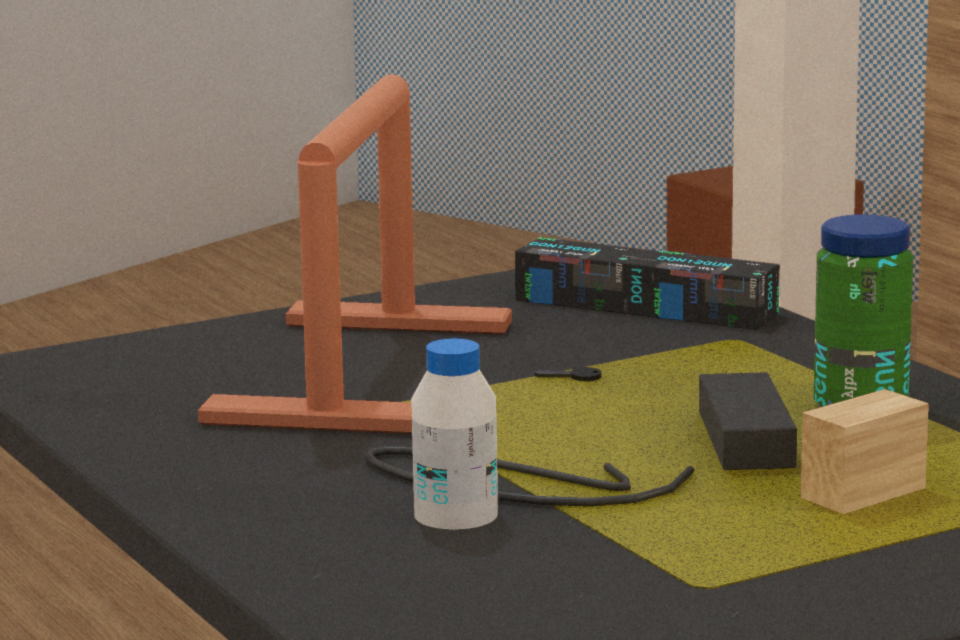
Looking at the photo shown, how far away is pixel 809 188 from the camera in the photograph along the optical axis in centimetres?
418.3

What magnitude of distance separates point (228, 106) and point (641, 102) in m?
0.928

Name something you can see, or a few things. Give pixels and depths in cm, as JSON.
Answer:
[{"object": "jar", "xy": [862, 308], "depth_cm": 159.0}]

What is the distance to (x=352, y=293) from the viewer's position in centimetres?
528.3

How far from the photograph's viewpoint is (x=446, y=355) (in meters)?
1.426

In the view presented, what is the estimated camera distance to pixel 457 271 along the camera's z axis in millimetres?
5436

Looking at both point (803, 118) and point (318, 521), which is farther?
point (803, 118)

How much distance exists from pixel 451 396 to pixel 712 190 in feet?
10.788

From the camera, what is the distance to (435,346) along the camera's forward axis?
4.723 ft

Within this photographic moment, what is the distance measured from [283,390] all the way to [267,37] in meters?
4.108

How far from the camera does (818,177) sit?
4.187m

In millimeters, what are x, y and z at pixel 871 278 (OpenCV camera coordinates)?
(244, -26, 1584)

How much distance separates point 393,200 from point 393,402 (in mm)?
218

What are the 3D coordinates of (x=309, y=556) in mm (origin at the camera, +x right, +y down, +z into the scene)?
(-94, 131, 1409)

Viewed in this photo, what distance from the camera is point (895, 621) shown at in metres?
1.310

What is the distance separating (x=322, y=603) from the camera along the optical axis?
4.411ft

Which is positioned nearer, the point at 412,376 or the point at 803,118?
the point at 412,376

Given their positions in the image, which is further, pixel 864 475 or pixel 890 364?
pixel 890 364
